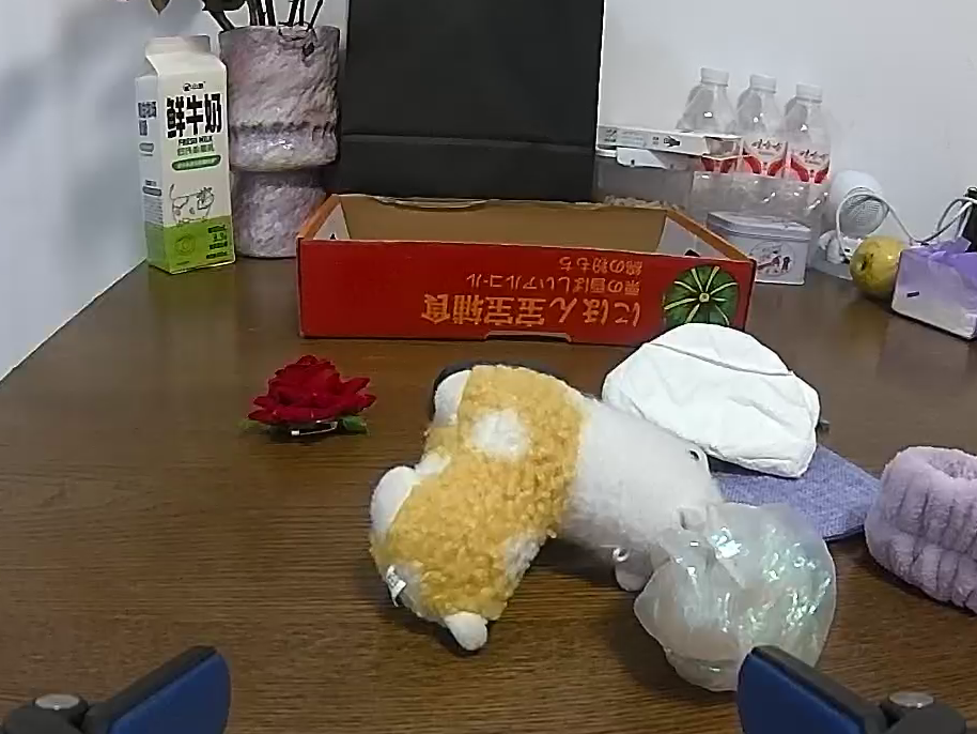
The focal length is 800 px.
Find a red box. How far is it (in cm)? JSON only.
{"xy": [574, 272], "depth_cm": 53.4}
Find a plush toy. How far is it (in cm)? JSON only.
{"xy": [527, 460], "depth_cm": 27.5}
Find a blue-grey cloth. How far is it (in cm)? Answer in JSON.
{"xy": [836, 493], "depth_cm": 36.9}
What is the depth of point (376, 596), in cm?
29.4
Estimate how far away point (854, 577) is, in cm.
31.4
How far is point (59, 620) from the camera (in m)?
0.26
